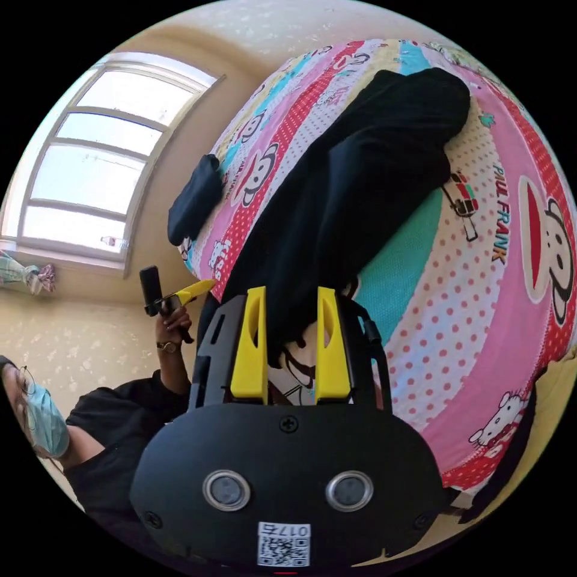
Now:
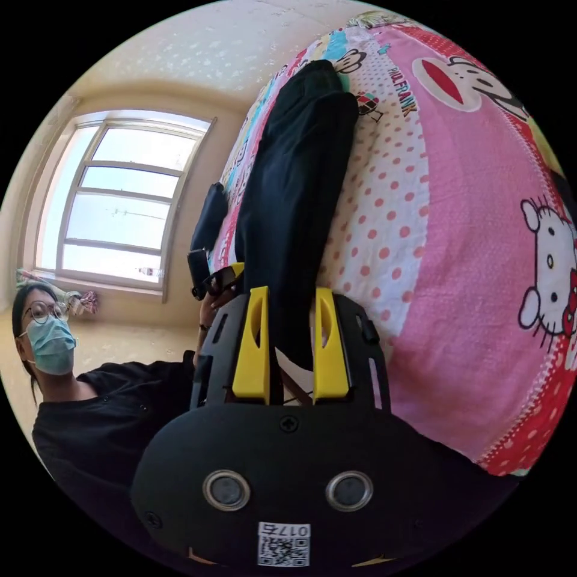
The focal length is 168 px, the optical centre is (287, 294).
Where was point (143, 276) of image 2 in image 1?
[105, 246]
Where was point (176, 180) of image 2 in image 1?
[158, 135]
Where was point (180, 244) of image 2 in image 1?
[150, 212]
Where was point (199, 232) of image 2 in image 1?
[183, 216]
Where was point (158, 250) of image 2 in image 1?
[124, 215]
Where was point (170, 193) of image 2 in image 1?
[148, 150]
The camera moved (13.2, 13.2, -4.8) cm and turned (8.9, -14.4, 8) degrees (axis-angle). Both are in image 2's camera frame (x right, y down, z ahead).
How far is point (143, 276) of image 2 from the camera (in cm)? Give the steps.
In image 1: (105, 246)
Lens distortion: too large to triangulate
Estimated depth: about 126.8 cm
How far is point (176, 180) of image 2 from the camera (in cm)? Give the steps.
In image 1: (158, 135)
Lens distortion: too large to triangulate
Estimated depth: about 124.1 cm
